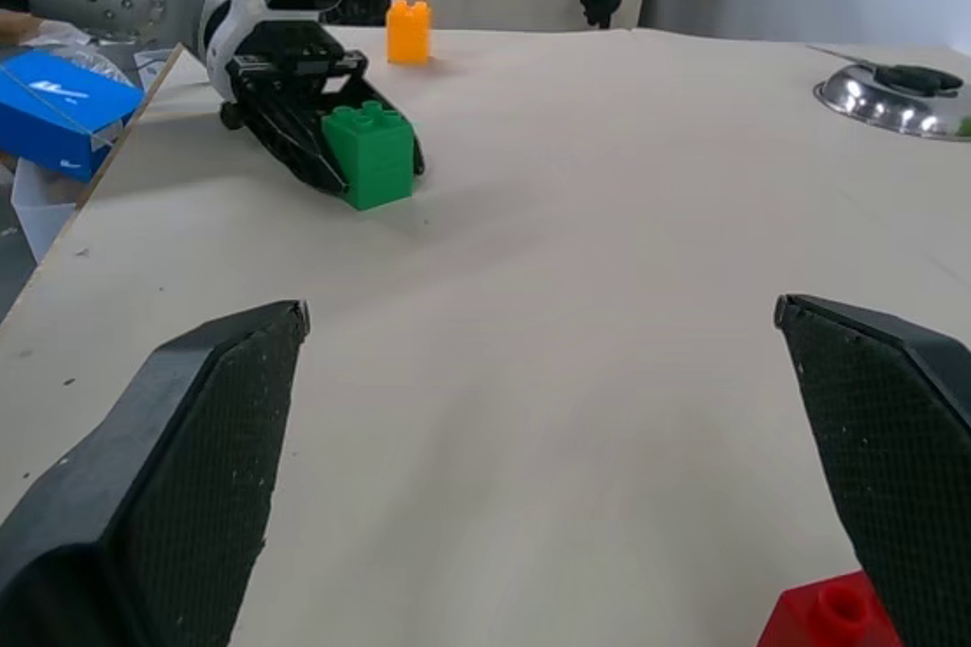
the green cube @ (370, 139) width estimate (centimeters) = 4
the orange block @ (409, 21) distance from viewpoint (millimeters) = 529
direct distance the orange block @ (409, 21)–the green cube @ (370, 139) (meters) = 0.24
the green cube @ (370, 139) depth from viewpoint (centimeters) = 32
